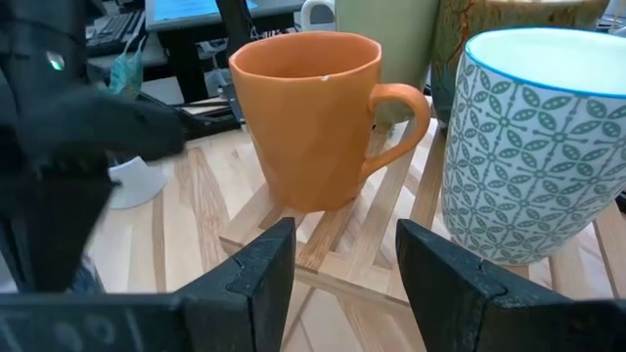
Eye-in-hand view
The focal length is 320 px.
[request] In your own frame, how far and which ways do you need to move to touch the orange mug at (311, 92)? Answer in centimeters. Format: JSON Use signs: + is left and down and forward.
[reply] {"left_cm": 1.4, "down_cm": -4.0, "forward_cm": 7.0}
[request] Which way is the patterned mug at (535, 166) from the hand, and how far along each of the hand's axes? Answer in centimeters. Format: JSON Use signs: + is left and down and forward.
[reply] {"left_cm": -8.0, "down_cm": -1.4, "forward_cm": 2.9}
